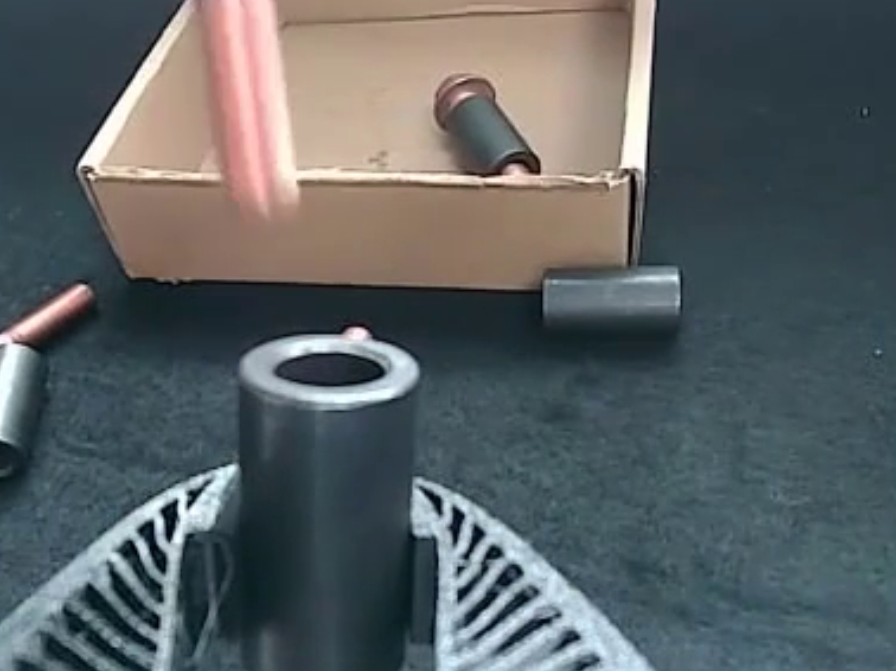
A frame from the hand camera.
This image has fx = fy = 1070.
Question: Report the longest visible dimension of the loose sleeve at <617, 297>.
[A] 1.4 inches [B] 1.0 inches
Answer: A

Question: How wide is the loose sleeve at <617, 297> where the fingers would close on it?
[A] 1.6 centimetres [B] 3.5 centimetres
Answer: A

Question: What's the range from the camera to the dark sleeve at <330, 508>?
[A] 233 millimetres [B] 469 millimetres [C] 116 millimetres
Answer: C

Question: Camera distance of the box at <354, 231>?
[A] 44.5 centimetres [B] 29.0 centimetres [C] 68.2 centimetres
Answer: B

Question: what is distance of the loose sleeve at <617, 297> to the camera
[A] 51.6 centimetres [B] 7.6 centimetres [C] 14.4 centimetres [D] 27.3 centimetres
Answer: D

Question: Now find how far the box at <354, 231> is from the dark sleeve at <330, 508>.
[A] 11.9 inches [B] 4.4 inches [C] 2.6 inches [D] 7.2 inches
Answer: D

